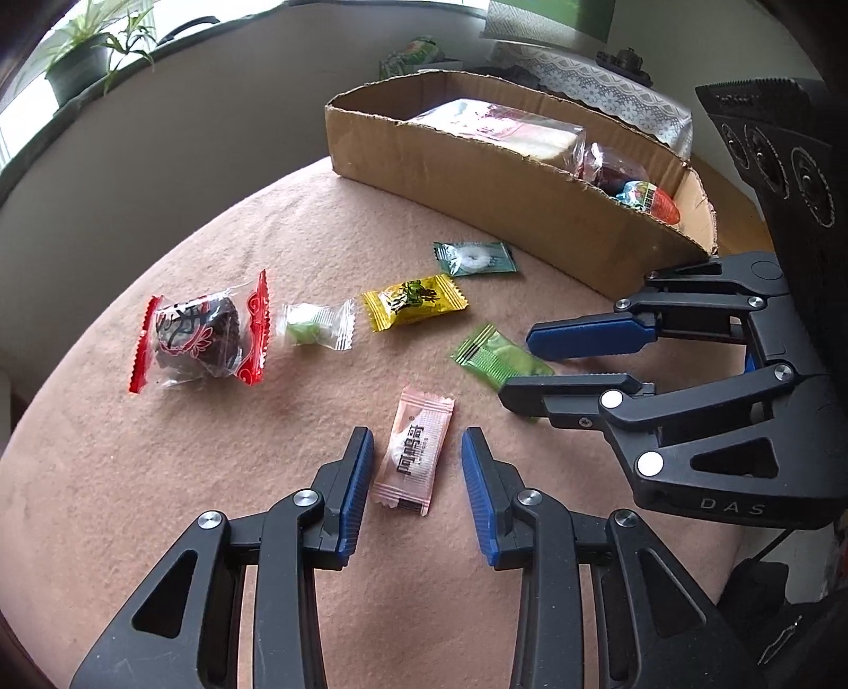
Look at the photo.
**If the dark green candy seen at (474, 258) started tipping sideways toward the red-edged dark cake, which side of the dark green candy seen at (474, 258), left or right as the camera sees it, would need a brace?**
left

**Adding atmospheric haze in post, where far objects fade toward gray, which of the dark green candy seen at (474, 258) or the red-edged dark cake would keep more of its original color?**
the red-edged dark cake

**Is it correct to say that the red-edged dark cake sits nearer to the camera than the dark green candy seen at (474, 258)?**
yes

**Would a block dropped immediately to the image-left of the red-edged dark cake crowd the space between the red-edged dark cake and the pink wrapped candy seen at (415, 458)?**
no

